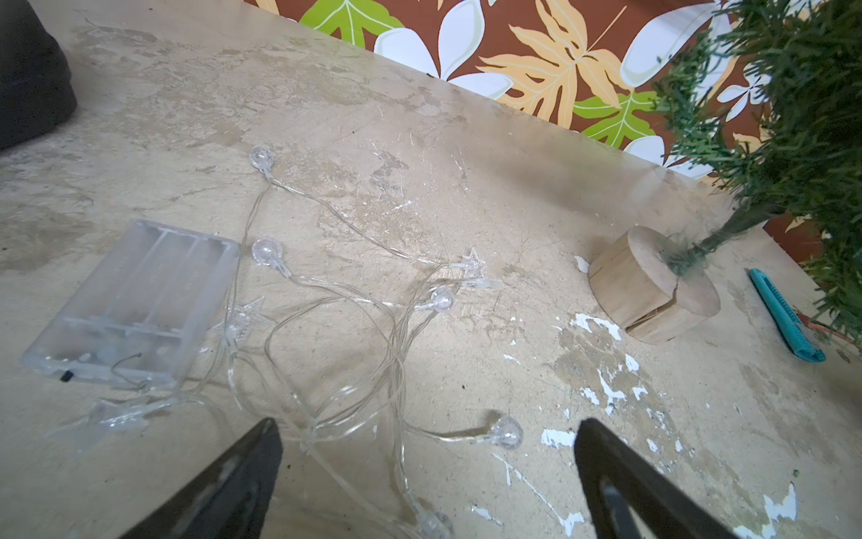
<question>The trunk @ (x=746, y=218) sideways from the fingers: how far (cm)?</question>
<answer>right: 23.2</answer>
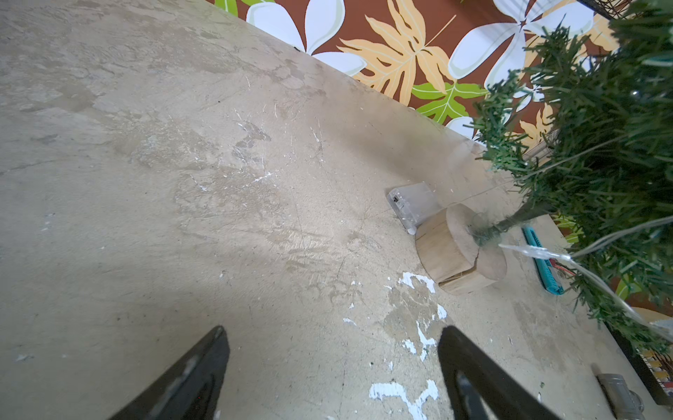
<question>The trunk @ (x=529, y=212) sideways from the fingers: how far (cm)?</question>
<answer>right: 18.5</answer>
